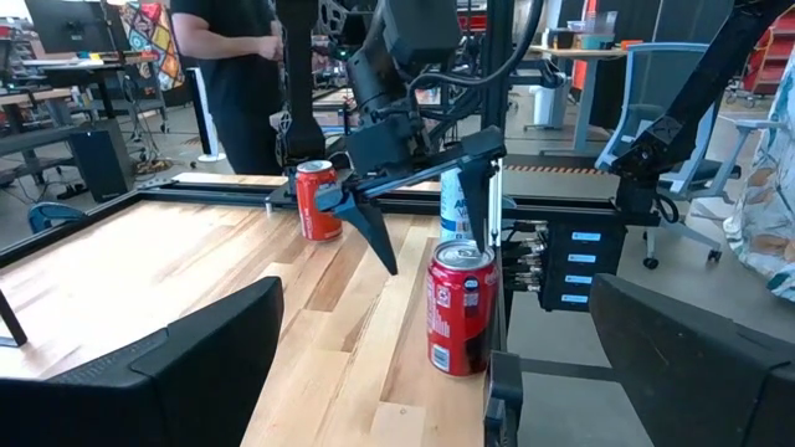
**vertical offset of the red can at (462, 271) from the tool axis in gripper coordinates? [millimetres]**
99 mm down

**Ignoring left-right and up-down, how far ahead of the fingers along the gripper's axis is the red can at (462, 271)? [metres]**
0.216 m

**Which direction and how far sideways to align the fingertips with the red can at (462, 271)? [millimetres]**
43 mm to the right

